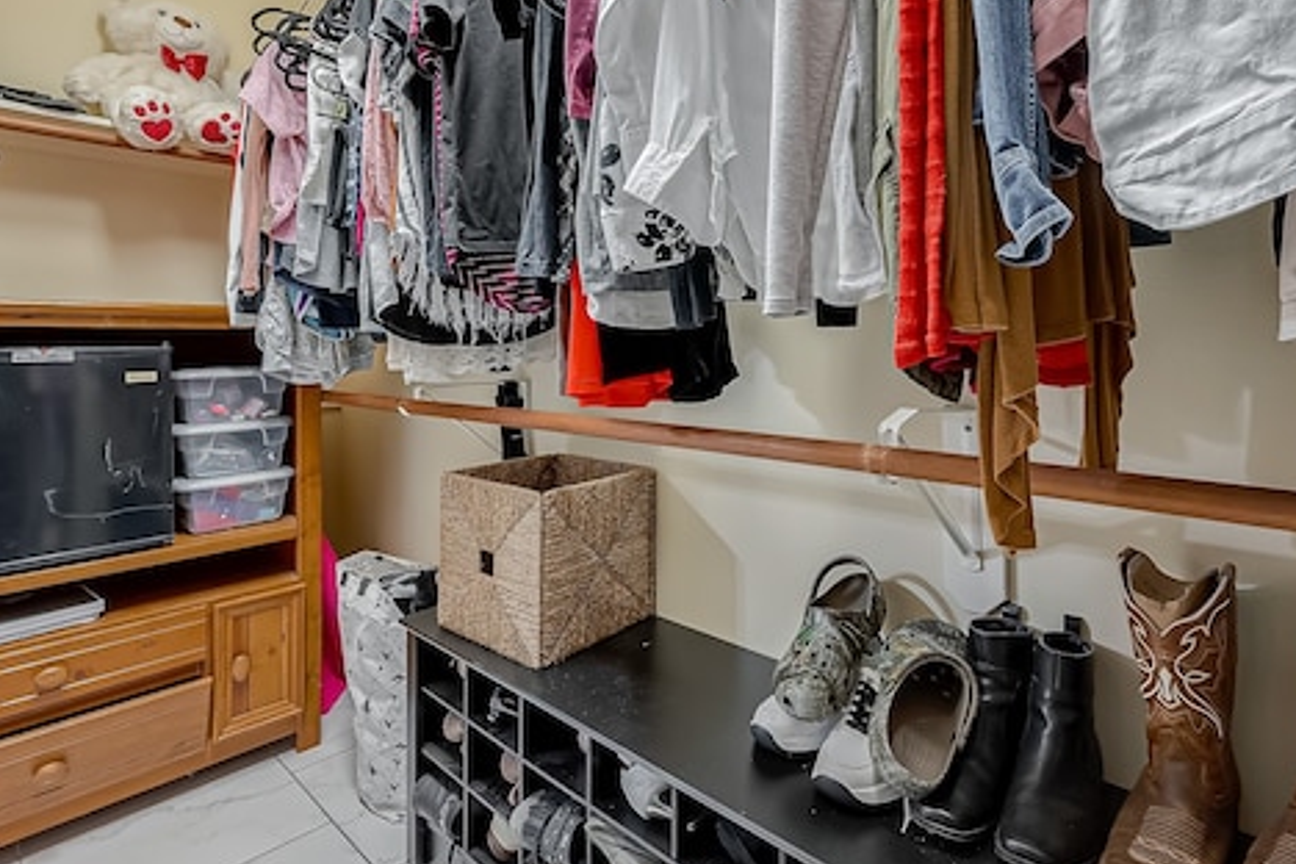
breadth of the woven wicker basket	27 cm
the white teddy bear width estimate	28 cm
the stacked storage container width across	19 cm
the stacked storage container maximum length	28 cm
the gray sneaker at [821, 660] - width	8 cm
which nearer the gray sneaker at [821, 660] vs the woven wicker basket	the gray sneaker
